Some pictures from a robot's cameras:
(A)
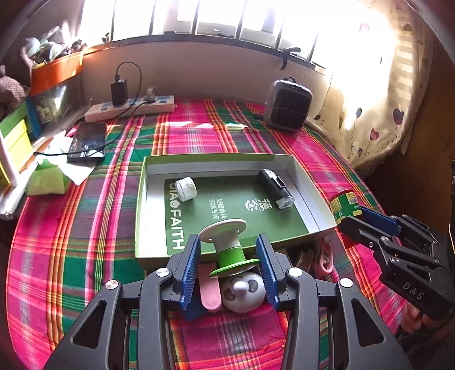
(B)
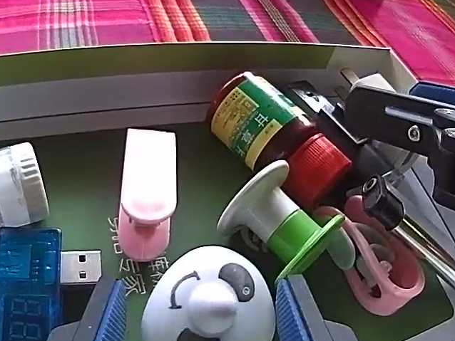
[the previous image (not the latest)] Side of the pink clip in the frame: right.
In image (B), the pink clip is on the left.
